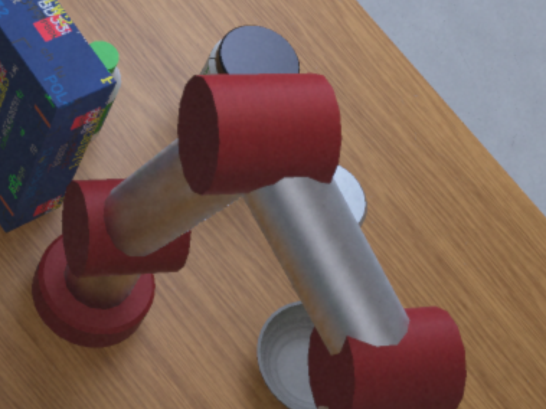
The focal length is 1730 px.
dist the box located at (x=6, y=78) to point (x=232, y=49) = 25 centimeters.
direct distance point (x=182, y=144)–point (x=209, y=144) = 5 centimeters.
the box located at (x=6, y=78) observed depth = 140 centimeters.
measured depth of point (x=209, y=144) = 111 centimeters.
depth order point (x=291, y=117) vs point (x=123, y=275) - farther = Point (x=123, y=275).
